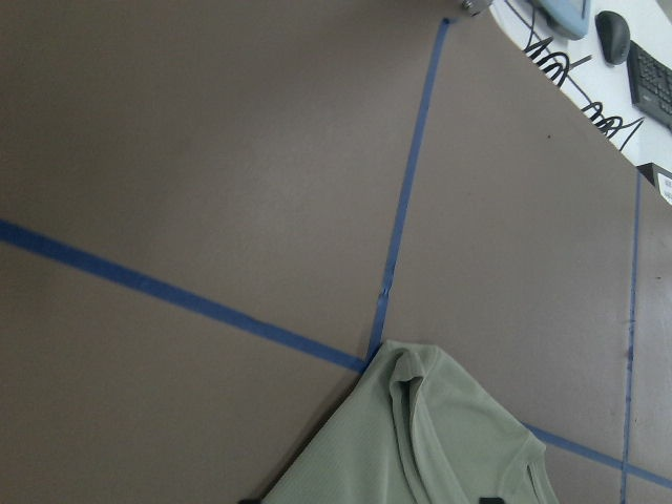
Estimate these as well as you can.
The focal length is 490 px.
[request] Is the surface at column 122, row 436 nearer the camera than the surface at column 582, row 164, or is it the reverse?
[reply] Pretty sure it's the surface at column 122, row 436.
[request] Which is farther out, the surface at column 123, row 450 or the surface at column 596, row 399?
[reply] Probably the surface at column 596, row 399.
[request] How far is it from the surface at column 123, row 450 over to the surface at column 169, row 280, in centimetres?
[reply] That's roughly 9.1 cm.
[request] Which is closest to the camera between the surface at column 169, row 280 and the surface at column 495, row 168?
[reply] The surface at column 169, row 280 is closest.
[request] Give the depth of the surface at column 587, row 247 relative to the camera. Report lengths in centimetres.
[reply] Estimated at 56.6 cm.
